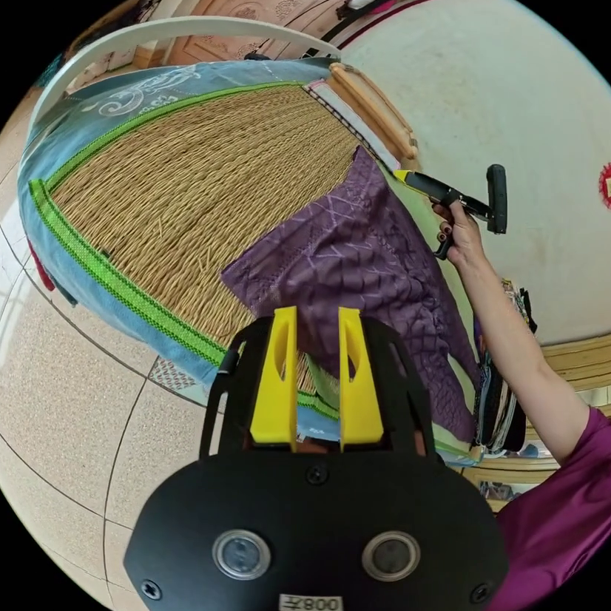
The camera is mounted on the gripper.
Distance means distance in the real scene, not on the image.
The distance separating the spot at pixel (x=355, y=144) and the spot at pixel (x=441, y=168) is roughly 63.1 cm.
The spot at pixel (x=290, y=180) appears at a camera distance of 24.6 cm.
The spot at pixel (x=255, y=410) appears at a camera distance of 6.8 cm.
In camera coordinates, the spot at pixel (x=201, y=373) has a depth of 16.5 cm.
